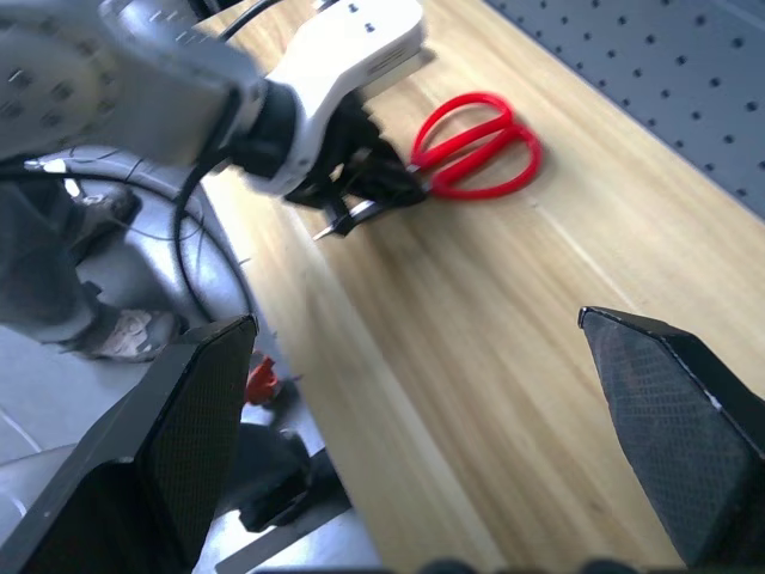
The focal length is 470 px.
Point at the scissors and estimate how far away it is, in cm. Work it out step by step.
Pixel: (508, 130)
Edges: (429, 191), (515, 118)
Apparent size = sqrt((515 - 429)^2 + (191 - 118)^2) = 113 px
Real size: about 8.3 cm
Depth = focal length * real size / apparent size = 470 * 8.3 / 113 = 34.5 cm
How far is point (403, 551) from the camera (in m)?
0.235
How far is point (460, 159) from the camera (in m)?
0.335
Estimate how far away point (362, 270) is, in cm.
30.9
